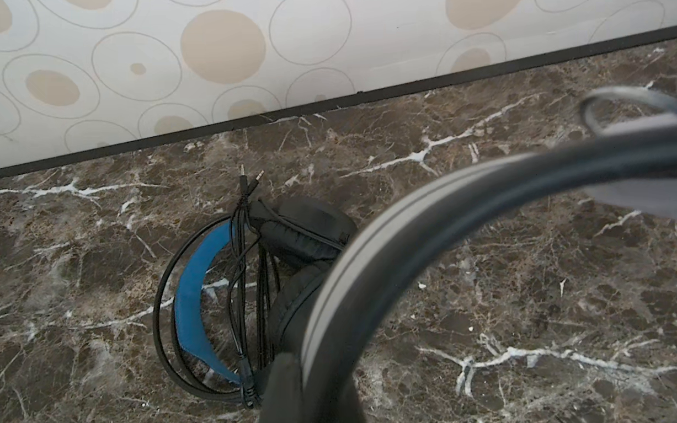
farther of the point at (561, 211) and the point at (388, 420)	The point at (561, 211)
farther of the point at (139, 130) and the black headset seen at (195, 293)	The point at (139, 130)
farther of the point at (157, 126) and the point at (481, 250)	The point at (157, 126)
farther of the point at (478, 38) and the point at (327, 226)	The point at (478, 38)
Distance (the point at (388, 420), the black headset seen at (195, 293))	8.7 inches
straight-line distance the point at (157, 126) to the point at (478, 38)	18.5 inches
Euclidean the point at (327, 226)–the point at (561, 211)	10.6 inches
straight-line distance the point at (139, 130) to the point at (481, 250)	18.9 inches
